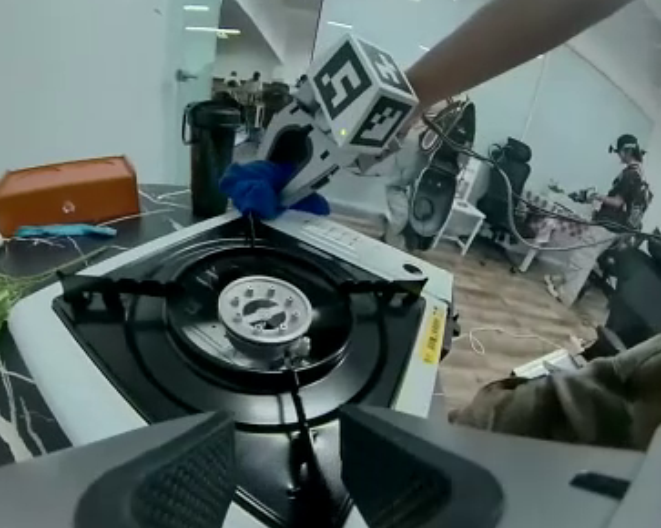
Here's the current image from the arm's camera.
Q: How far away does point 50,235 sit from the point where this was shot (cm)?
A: The camera is 29.8cm from point 50,235.
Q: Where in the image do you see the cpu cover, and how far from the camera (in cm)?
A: I don't see any cpu cover in this image.
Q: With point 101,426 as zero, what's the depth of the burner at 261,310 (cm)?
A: 9.9cm farther.
